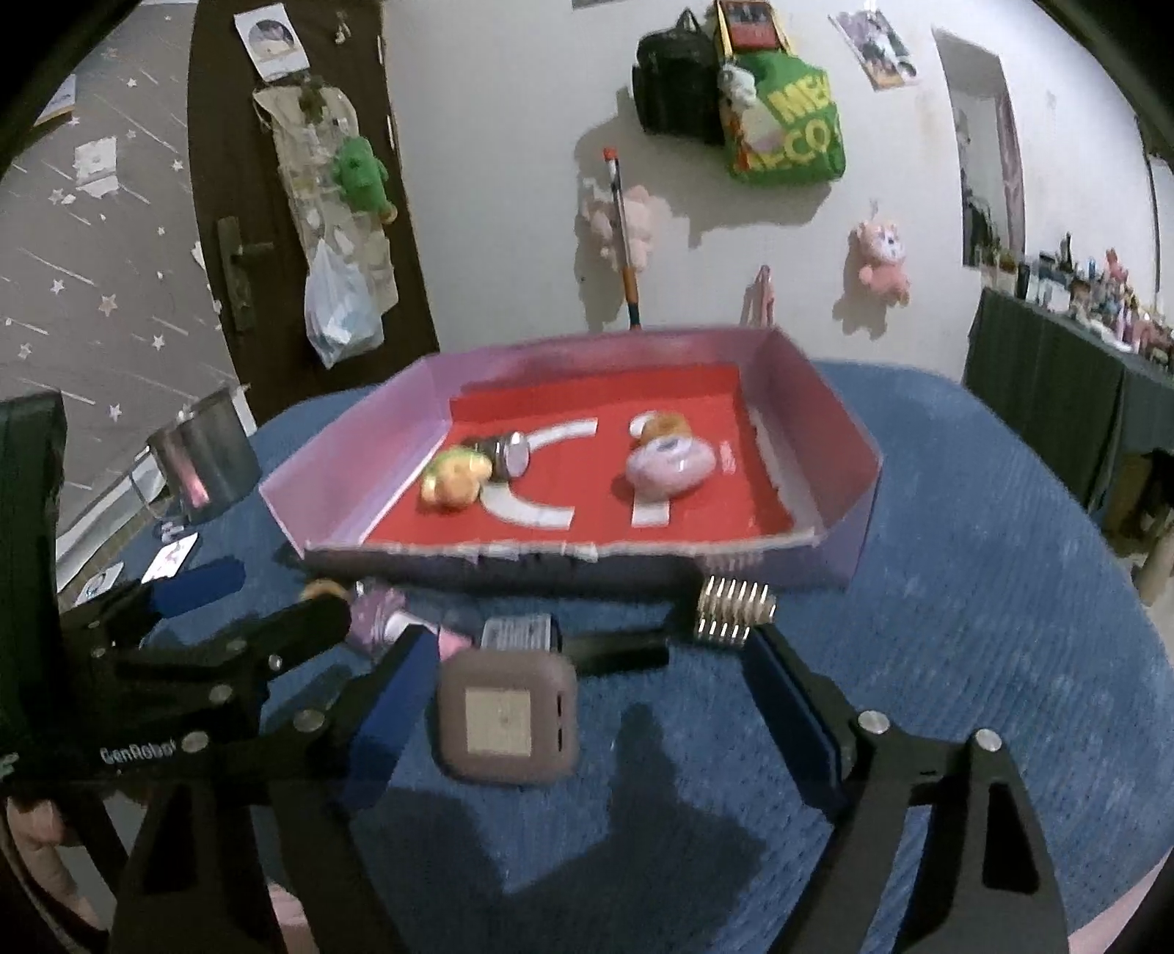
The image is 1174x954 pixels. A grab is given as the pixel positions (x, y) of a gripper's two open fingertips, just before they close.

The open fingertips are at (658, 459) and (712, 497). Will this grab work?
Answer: Yes

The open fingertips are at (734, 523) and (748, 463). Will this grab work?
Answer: No

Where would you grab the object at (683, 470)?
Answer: [[603, 499], [733, 465]]

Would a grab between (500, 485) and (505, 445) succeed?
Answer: No

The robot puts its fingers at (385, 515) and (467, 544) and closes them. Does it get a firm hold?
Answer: No

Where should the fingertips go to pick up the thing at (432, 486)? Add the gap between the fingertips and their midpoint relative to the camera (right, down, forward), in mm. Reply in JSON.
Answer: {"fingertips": [[410, 504], [516, 481]], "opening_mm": 75, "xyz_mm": [-83, -10, 289]}

